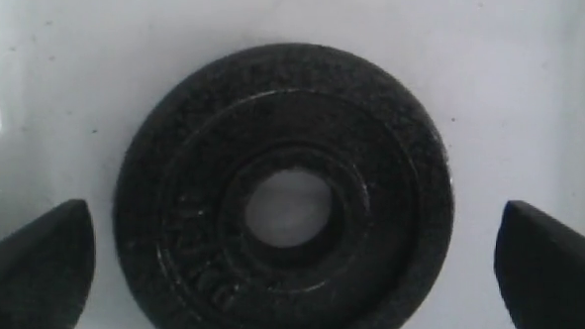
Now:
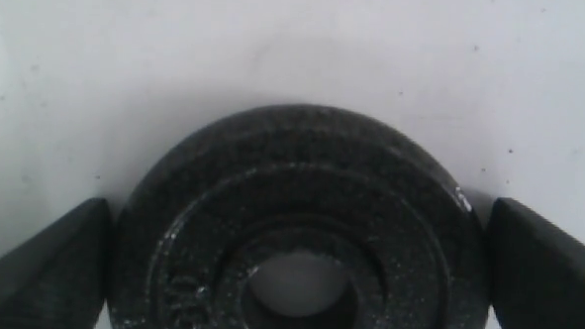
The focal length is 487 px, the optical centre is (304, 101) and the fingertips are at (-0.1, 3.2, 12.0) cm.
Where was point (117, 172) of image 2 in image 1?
[116, 122]
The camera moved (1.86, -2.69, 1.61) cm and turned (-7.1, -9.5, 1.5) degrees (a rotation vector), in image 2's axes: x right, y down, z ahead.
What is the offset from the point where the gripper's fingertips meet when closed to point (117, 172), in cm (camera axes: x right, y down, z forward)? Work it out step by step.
In image 1: (116, 122)
Lens distortion: small
With the camera's turn undone = (116, 122) rotated by (7.1, 9.5, -1.5) degrees = (204, 66)
Shift in y = 66 − 172 = -106 px
Pixels from centre = 66 − 101 = -35 px
Depth = (focal length × move down − pixels from centre × move ahead) ÷ shift = (487 × (-2.69) − (-35) × 1.61) ÷ (-106) = (-1310.03 − (-56.35)) ÷ (-106) = -1253.68 ÷ (-106) = 11.8 cm
Right of the camera = (x − centre x) × depth ÷ focal length = (117 − 304) × 11.8 ÷ 487 = -4.5 cm
Down from the camera = (y − centre y) × depth ÷ focal length = (172 − 101) × 11.8 ÷ 487 = 1.7 cm
Offset = (right, down, depth) − fingertips = (-4.5, 1.7, 11.8) − (-0.1, 3.2, 12.0) = (-4.4, -1.5, -0.2) cm
Between the fingers? maybe
